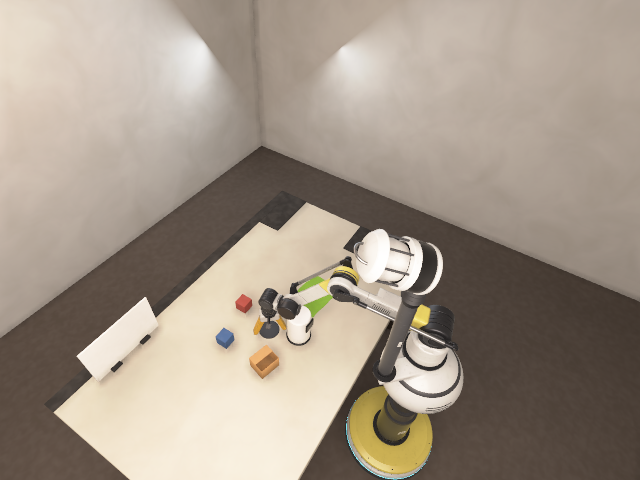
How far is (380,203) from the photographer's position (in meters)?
3.787

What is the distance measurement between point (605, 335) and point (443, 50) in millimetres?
2381

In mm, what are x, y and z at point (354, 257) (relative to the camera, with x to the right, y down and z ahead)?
(200, 102, 2288)

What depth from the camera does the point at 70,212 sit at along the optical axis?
8.821 ft

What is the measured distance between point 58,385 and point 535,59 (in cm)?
362.8

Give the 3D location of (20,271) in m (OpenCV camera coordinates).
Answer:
(-1.943, 0.204, 2.555)

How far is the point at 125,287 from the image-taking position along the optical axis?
2.960 metres

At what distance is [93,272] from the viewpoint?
304.0 cm

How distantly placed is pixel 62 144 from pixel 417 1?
2.494 meters

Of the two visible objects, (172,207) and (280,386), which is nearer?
(280,386)

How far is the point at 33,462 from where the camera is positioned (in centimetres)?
213.9

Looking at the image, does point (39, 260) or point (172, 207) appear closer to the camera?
point (39, 260)

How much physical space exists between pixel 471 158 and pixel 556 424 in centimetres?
194.5

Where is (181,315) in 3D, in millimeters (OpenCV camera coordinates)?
(-689, 376, 1960)

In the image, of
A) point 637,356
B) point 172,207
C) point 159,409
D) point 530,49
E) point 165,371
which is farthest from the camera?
point 172,207

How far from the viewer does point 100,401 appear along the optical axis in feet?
5.427

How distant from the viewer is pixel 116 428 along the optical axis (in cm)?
158.5

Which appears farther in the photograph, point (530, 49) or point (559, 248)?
point (559, 248)

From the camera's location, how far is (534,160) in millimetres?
2900

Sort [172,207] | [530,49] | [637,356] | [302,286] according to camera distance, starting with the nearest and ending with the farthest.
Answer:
[302,286] < [530,49] < [637,356] < [172,207]

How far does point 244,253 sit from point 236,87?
6.646ft

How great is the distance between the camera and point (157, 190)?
3.297 metres

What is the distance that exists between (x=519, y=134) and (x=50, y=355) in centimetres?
354.6
